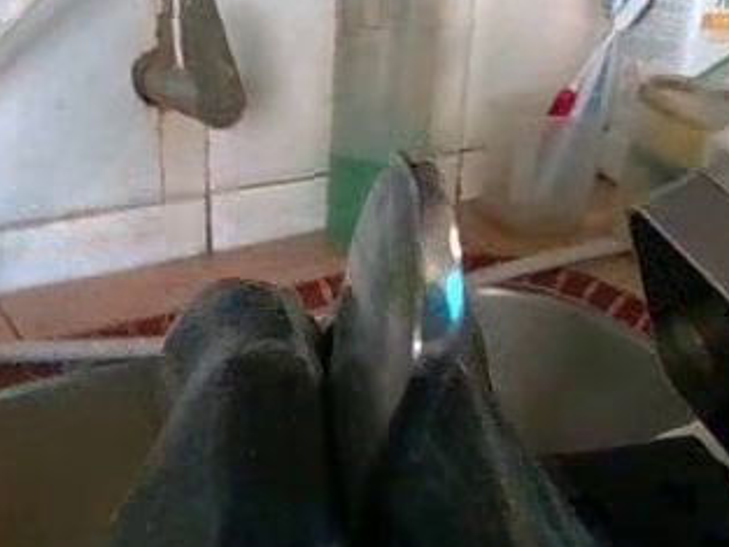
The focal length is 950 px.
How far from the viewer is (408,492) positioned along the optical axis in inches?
2.57

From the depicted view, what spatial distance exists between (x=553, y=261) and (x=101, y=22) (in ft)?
0.962

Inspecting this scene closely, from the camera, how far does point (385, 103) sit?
542 mm

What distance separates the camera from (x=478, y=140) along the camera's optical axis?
26.04 inches

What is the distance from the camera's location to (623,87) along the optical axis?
0.596m

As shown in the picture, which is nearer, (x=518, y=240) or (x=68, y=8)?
(x=68, y=8)

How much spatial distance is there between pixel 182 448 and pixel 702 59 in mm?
656

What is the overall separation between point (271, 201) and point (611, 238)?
0.685ft

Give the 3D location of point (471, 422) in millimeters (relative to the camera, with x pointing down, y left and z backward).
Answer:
(11, -7, -68)

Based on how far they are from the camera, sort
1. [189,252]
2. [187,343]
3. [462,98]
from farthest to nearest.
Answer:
[462,98] > [189,252] > [187,343]

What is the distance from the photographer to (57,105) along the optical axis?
48.3 cm

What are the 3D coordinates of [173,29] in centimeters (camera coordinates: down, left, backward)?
(-12.3, 9.6, -46.5)

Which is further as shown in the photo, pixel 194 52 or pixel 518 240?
pixel 518 240

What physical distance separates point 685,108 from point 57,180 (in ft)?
1.168

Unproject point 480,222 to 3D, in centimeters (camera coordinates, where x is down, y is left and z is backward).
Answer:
(-3.4, -7.5, -63.3)

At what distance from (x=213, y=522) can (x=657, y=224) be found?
0.273 feet

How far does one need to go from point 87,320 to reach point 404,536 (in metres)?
0.440

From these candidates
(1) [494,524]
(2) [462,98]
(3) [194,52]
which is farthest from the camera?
(2) [462,98]

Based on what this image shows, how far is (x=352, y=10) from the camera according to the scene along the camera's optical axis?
528 millimetres

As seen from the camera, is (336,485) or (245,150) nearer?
(336,485)

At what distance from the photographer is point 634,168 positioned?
1.900 ft

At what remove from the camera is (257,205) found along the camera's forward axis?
0.578 meters

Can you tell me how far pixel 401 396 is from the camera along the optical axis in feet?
0.225
